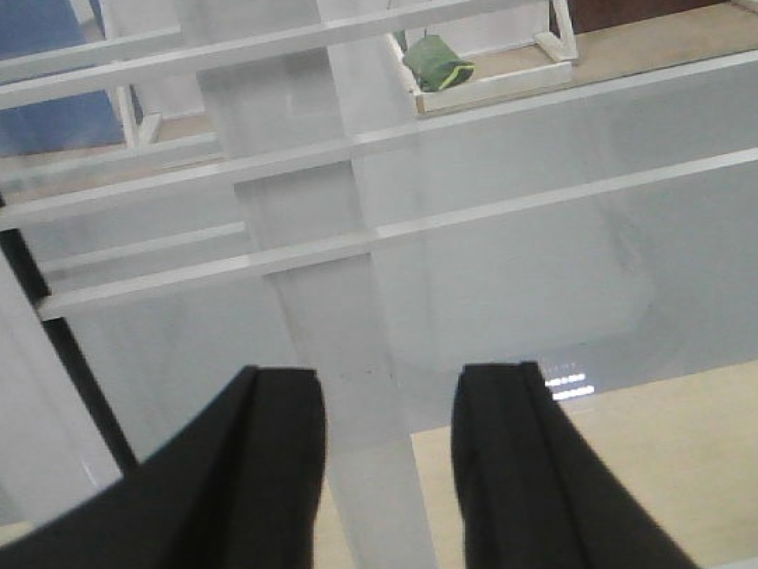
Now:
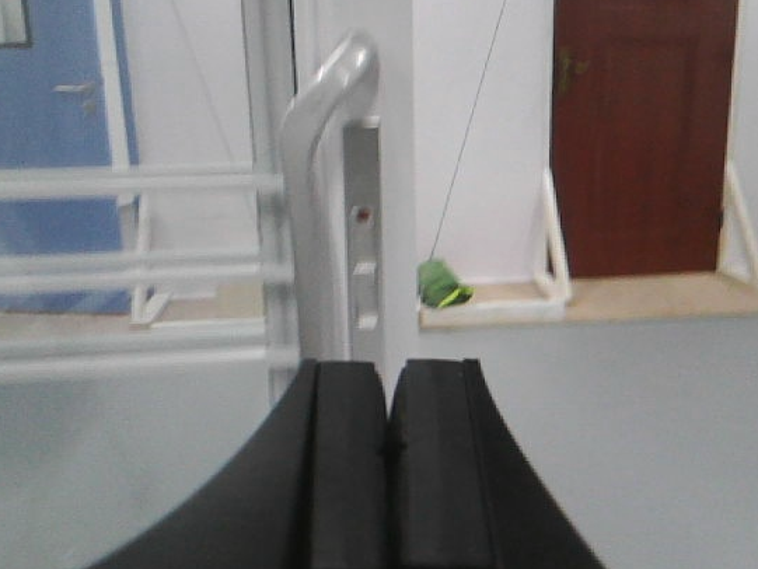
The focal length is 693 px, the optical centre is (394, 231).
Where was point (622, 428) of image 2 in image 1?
[639, 187]
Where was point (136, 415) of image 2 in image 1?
[117, 330]
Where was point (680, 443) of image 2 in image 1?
[697, 194]
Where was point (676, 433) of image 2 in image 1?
[693, 184]
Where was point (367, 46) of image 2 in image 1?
out of view
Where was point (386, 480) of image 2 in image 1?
on the gripper
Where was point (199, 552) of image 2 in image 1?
on the gripper
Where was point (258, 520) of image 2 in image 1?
on the gripper
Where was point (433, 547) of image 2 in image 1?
on the gripper
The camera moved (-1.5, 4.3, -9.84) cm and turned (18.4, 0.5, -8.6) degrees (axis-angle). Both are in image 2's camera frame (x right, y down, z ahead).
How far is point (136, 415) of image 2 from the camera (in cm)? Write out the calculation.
In image 1: (117, 330)
Lens distortion: small
Corrected for the turn = (117, 330) rotated by (-18.4, -0.5, 8.6) degrees = (53, 527)
Disparity in y = 527 - 415 = 112 px
Pixels from centre = 527 - 231 = 296 px
Depth = (focal length × move down - pixels from centre × move ahead) / disparity = (693 × 4.3 - 296 × (-9.84)) / 112 = (2979.9 - (-2912.64)) / 112 = 5892.54 / 112 = 52.6 cm
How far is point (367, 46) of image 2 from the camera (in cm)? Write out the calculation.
In image 1: out of view, so can't triangulate
Estimated depth ≈ 44.9 cm
